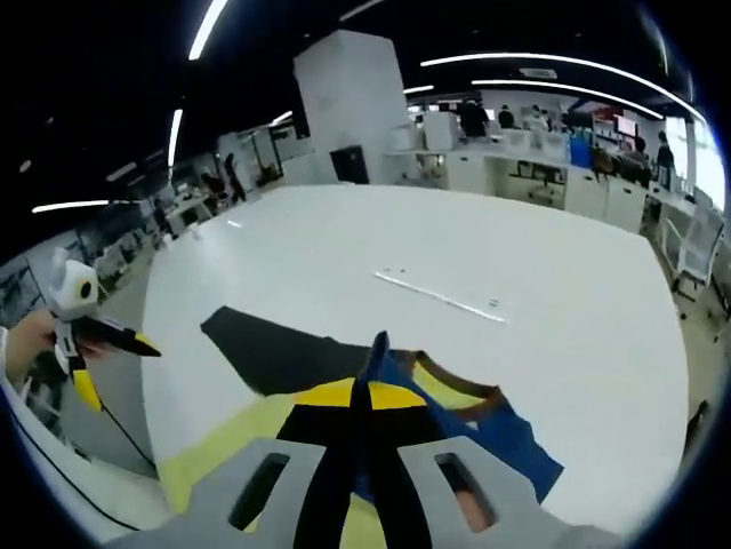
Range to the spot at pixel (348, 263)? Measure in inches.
22.5in
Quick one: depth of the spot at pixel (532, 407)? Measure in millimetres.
204mm
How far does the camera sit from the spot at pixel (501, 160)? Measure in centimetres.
219.1cm
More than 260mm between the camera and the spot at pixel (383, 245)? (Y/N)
Y
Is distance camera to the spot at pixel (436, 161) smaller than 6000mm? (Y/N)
Y
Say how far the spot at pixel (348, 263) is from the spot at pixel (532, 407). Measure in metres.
0.474m
